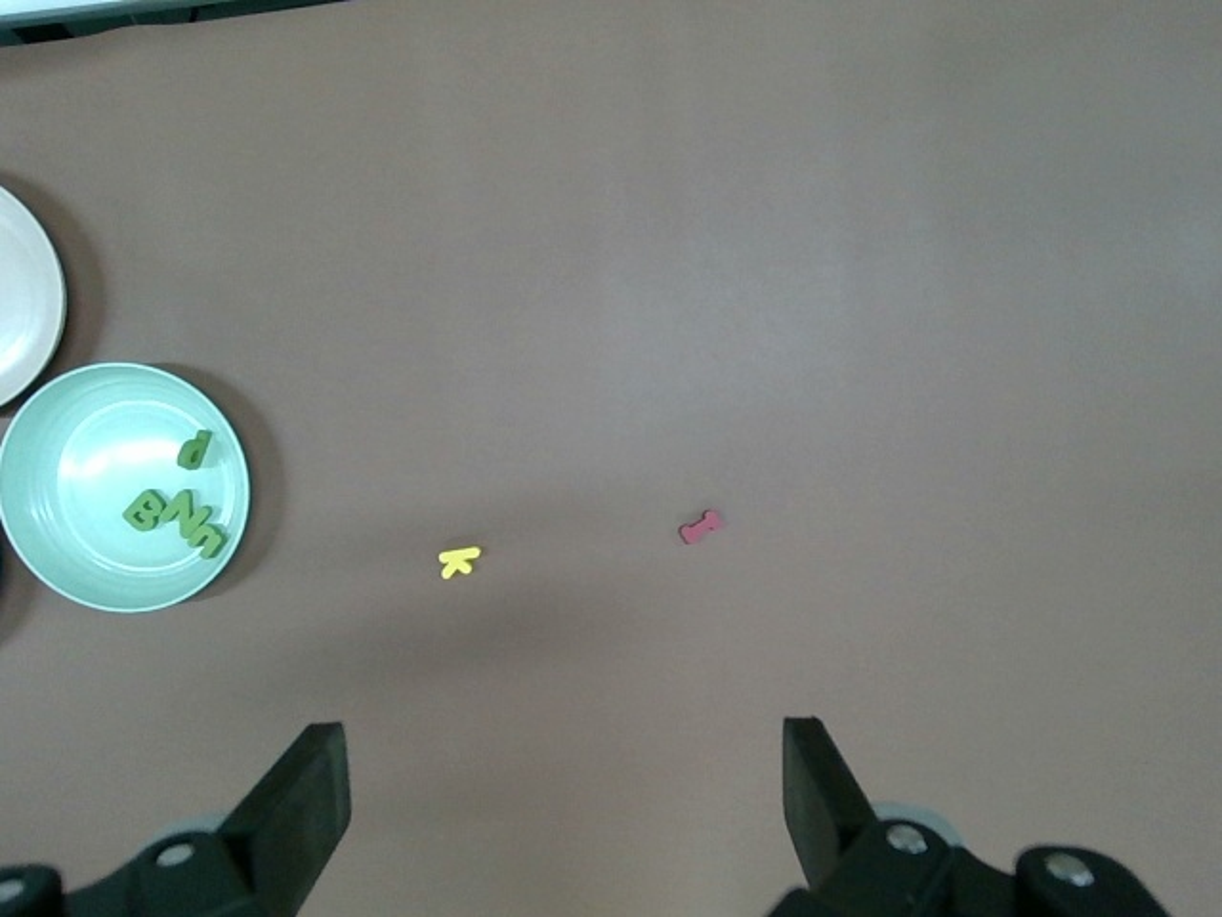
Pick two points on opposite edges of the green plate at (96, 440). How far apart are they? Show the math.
Real size ≈ 19.8 cm
Edges: (125, 363), (125, 612)
Size in the image = 612 - 363 = 249 px
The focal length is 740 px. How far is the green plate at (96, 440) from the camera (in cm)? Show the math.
Depth = focal length · real size / size in the image = 740 · 19.8 / 249 = 58.8 cm
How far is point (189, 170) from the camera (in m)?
0.586
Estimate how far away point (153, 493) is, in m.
0.596
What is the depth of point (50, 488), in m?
0.593
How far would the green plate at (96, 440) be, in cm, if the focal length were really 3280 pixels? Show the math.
Depth = focal length · real size / size in the image = 3280 · 19.8 / 249 = 260.8 cm
